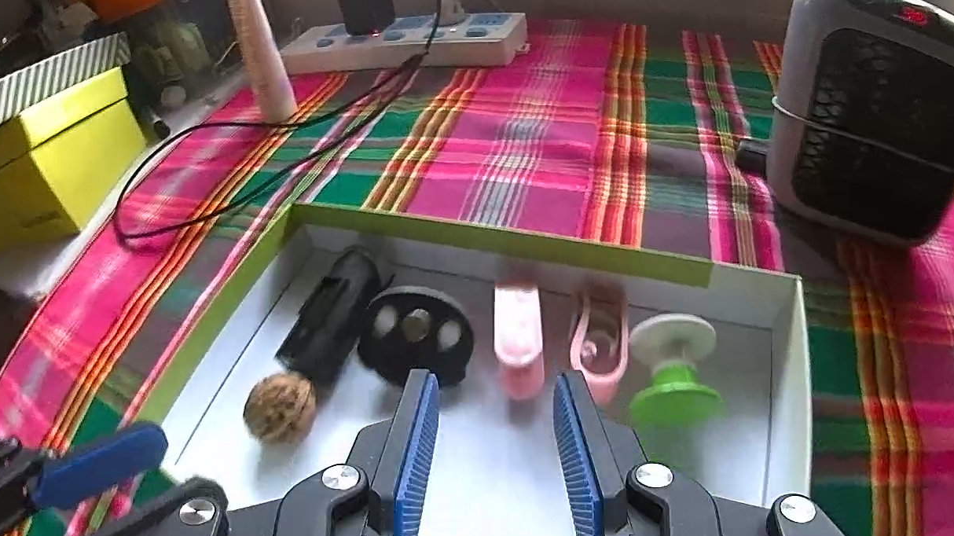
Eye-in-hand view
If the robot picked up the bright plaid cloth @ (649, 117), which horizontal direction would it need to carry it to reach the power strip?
left
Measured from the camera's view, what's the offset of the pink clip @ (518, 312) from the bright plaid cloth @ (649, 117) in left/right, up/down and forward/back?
left: 3.9 in, down: 4.7 in, back: 5.1 in
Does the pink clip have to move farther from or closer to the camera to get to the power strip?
farther
